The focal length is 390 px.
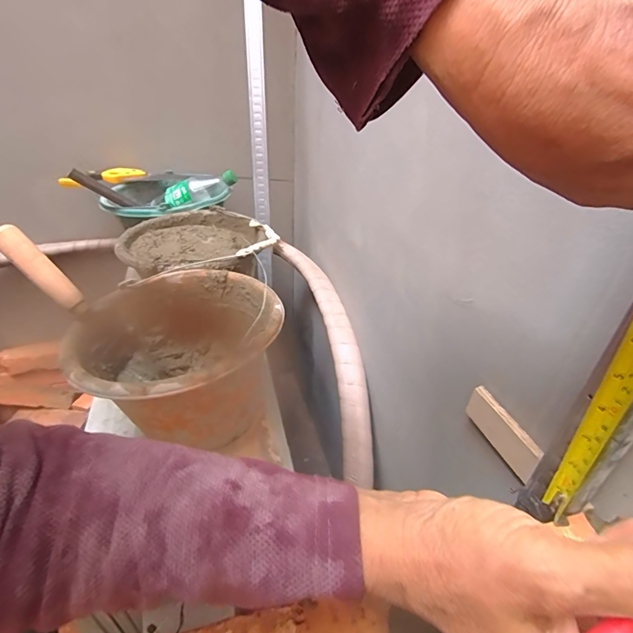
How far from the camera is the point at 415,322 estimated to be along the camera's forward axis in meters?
0.531

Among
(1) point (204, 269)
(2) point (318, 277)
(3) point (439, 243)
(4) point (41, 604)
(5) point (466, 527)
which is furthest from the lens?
(2) point (318, 277)

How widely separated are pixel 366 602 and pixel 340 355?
0.512m

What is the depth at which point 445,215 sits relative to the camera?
0.438 meters

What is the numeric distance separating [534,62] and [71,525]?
268 millimetres

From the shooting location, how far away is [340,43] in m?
0.200

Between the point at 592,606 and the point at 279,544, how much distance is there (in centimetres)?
11.5

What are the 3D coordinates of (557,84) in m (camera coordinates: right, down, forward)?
(0.083, -0.080, 0.136)

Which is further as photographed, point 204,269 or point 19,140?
point 19,140

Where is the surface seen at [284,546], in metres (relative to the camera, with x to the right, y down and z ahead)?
(-0.014, 0.101, 0.173)

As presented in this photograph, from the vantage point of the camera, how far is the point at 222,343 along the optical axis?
0.617m

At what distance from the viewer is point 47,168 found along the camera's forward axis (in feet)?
2.978

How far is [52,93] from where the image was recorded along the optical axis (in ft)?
2.782

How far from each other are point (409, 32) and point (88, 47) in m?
0.954

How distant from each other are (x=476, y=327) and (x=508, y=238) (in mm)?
101

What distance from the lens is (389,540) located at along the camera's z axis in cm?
16.7

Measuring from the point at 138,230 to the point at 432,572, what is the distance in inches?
28.61

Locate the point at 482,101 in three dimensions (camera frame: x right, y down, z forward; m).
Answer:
(0.064, -0.083, 0.151)

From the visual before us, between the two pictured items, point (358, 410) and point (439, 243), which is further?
point (358, 410)

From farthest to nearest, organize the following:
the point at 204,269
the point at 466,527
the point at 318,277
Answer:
the point at 318,277 → the point at 204,269 → the point at 466,527

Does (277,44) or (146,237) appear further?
(277,44)

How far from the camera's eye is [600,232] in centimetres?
26.9

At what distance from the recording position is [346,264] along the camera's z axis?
0.785 metres
